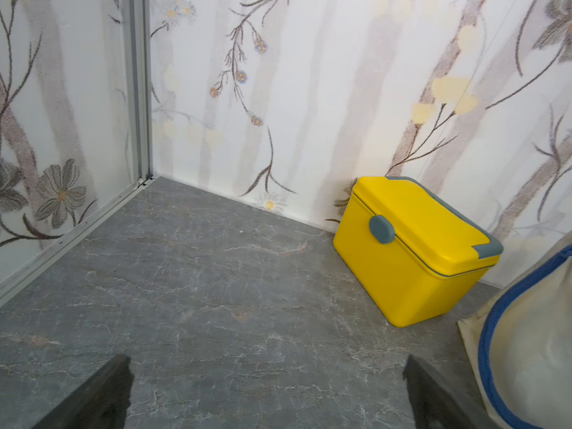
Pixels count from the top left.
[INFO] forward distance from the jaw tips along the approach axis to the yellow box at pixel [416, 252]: 0.259 metres
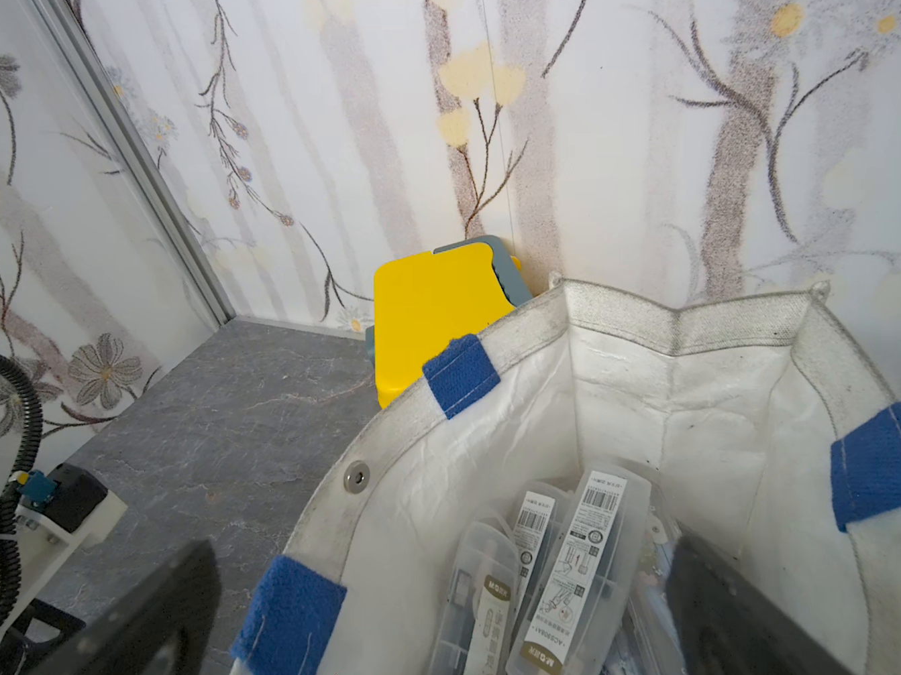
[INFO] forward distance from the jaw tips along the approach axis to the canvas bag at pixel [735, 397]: 0.148 metres
